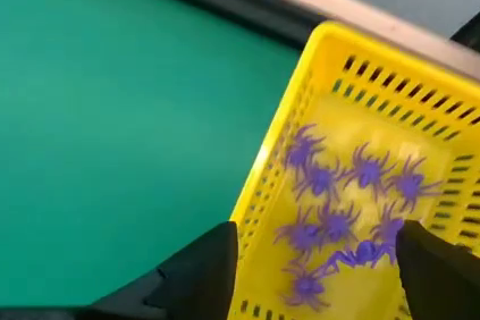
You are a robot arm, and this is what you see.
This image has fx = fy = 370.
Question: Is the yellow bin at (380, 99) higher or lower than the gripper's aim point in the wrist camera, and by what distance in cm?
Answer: 2.5cm up

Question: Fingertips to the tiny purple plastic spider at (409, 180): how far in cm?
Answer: 11.8cm

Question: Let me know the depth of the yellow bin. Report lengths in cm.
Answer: 19.5cm

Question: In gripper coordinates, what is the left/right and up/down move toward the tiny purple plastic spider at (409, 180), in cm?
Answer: 5.9cm right, 2.1cm down

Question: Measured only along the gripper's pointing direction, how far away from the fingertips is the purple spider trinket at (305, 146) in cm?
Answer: 10.2cm

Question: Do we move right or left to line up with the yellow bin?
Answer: Right

